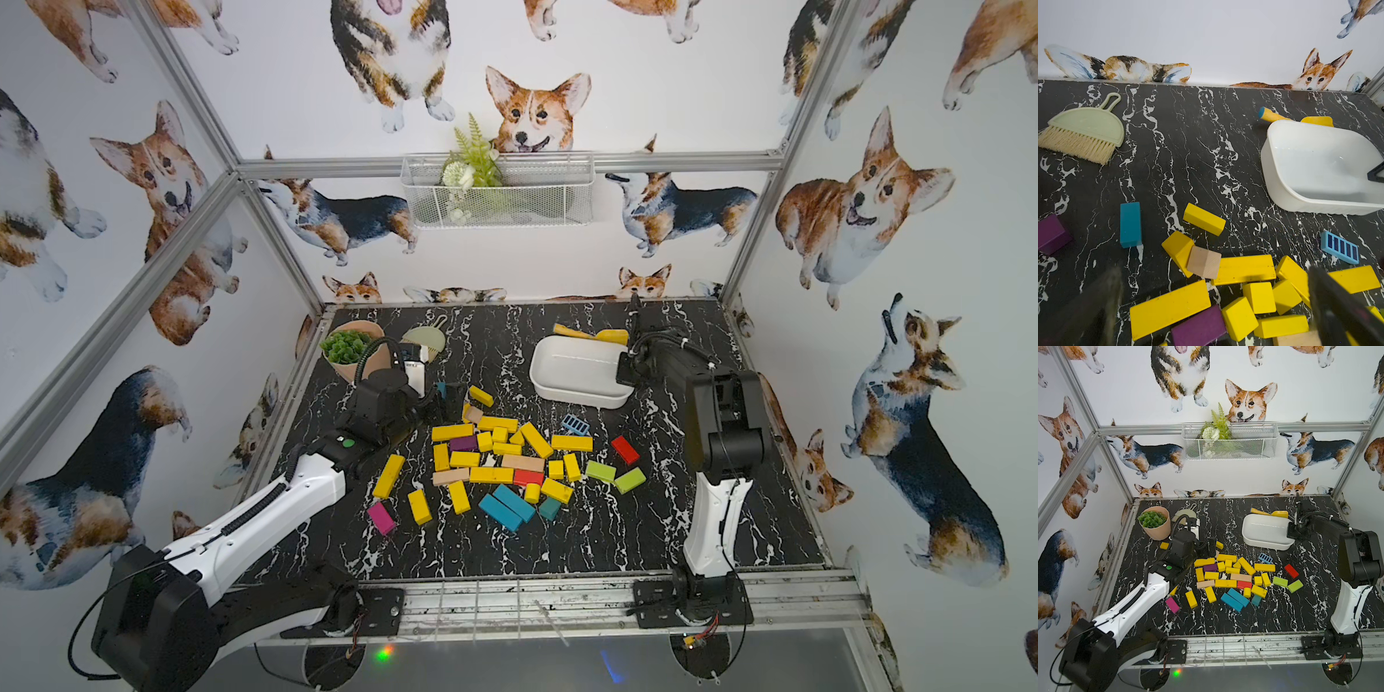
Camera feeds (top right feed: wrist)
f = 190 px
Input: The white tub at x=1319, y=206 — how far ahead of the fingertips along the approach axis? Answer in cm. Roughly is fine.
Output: 18 centimeters.
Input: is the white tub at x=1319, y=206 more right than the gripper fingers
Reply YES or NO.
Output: YES.
